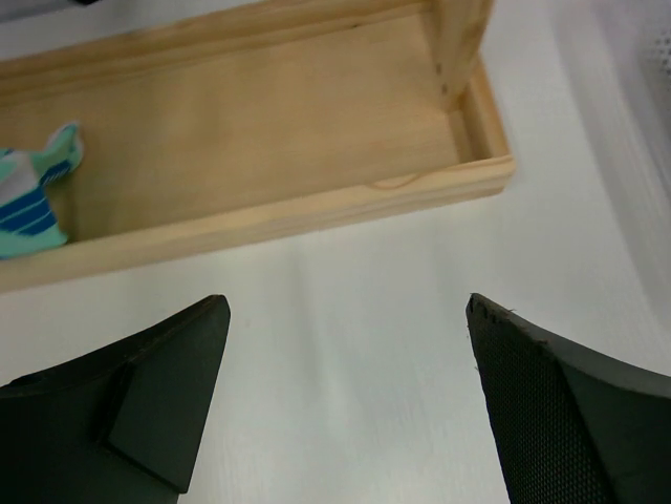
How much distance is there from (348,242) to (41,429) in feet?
1.115

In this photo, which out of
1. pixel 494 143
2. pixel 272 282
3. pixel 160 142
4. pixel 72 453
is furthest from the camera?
pixel 160 142

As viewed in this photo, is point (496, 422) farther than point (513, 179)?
No

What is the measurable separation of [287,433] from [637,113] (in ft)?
1.476

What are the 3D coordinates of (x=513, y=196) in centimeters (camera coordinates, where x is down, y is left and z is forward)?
(-5.3, -16.4, 38.9)

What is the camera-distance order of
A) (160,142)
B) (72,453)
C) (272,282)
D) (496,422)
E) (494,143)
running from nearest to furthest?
(72,453) < (496,422) < (494,143) < (272,282) < (160,142)

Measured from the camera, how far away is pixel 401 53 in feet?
1.429

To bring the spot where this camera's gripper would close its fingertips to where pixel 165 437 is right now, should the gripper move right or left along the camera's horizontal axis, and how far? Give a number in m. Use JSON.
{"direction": "left", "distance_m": 0.045}

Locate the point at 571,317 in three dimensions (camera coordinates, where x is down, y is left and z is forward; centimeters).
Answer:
(5.7, -20.3, 35.7)

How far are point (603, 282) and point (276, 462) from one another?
32.9 centimetres

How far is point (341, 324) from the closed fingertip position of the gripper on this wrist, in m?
0.231

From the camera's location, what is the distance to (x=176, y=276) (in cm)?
40.3

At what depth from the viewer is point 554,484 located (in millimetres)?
87

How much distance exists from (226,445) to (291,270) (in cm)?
16.6

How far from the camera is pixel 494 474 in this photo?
0.333 meters

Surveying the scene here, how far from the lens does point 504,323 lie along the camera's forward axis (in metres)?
0.114

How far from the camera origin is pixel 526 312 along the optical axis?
1.189ft

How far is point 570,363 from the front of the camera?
85mm

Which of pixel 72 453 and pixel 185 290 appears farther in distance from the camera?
pixel 185 290

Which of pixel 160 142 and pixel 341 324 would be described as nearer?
pixel 341 324

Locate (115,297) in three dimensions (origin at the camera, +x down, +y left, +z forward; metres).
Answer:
(0.045, 0.224, 0.404)

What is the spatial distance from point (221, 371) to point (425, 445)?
19.2 cm

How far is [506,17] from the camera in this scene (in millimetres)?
440

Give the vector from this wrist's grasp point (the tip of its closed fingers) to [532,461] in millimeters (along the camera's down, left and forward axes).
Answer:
(31, -45, -53)

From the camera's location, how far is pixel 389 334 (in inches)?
14.54

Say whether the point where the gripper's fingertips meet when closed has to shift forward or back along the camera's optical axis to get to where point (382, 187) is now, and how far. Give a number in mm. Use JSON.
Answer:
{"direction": "forward", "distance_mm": 201}

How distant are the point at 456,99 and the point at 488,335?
323 millimetres
